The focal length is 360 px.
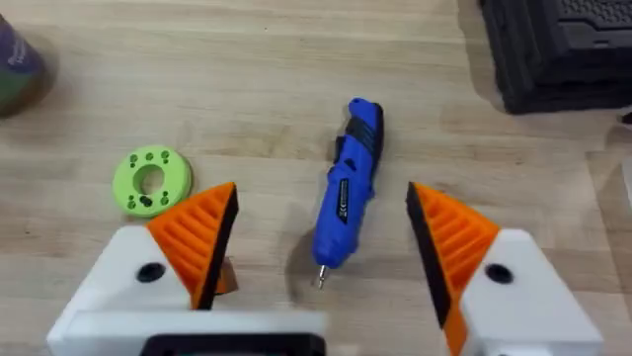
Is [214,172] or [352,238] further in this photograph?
[214,172]

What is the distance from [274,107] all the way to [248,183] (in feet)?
0.35

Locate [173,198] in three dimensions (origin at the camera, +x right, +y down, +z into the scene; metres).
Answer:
(-0.172, 0.029, 0.422)

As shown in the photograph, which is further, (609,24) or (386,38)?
(386,38)

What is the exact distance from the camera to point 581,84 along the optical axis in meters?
0.41

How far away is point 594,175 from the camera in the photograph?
1.462 ft

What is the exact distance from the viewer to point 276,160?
45.6 cm

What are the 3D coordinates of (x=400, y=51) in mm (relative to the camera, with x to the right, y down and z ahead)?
(111, -168, 499)

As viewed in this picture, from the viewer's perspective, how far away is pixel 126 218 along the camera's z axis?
1.436 ft

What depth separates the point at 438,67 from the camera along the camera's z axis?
0.49m

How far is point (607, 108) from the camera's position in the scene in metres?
0.47

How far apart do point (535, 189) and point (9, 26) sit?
67.1 centimetres

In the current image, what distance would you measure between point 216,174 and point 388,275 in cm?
24.1

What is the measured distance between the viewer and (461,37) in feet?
1.66

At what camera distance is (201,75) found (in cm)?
49.2

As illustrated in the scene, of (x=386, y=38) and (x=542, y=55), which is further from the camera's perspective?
(x=386, y=38)

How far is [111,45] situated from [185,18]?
11.0 centimetres
